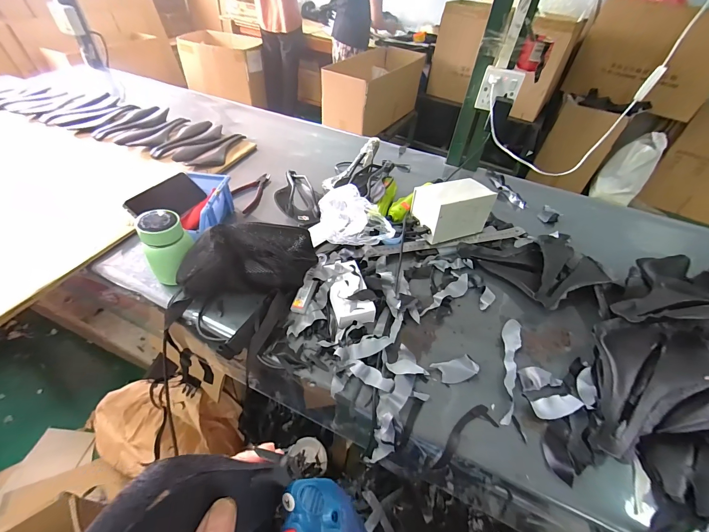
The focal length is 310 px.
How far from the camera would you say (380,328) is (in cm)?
52.5

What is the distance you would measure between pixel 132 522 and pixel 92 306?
1522mm

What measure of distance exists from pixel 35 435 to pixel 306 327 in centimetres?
145.9

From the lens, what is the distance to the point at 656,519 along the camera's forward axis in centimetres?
37.1

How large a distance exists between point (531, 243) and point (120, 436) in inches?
51.85

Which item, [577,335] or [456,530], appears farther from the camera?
[456,530]

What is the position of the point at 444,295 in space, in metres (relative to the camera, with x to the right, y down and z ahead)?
(0.168, 0.056, 0.579)

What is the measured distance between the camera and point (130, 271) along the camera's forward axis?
1.927ft

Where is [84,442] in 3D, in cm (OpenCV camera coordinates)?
(-95.3, 62.4, 109.8)

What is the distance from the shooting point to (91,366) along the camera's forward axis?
4.355ft

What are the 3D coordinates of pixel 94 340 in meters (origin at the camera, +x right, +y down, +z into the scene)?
(-1.065, 0.304, 1.274)

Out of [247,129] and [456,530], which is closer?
[456,530]

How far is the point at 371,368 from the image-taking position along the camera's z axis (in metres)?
0.462

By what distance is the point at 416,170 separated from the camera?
94.6cm

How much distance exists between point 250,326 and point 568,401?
0.488 metres

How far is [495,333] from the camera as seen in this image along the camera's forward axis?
0.543m

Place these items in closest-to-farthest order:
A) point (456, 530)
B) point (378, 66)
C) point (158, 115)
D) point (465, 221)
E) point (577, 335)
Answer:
point (577, 335), point (465, 221), point (456, 530), point (158, 115), point (378, 66)

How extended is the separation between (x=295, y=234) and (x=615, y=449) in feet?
1.849

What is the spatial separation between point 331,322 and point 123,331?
1.154m

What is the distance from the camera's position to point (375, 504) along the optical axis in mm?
471

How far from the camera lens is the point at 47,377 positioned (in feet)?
4.255

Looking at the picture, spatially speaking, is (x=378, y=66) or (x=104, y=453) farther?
(x=378, y=66)

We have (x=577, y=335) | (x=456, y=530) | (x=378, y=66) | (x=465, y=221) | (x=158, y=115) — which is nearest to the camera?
(x=577, y=335)
